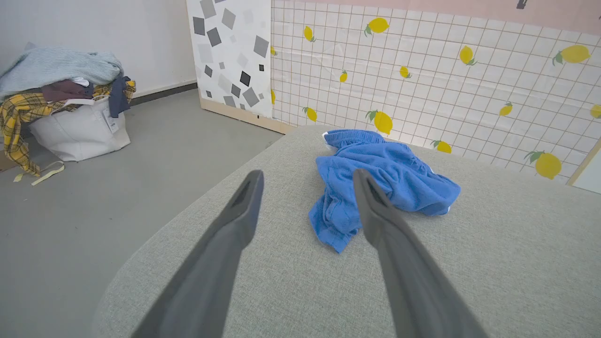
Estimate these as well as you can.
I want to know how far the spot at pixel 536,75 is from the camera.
26.6 inches
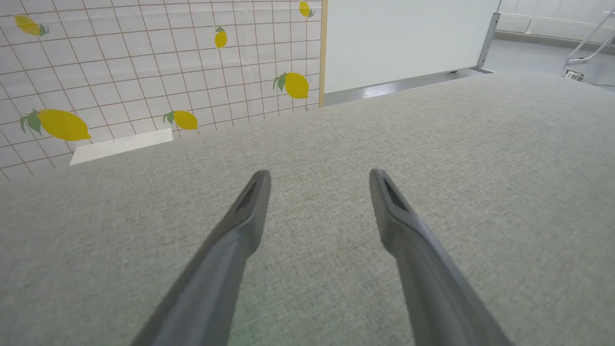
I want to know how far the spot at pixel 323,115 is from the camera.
10.8 inches
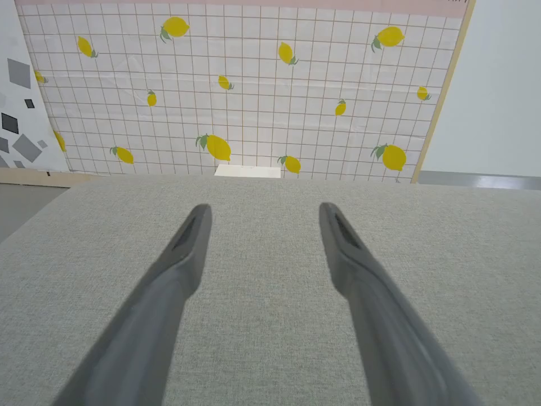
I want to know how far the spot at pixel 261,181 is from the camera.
16.9 inches
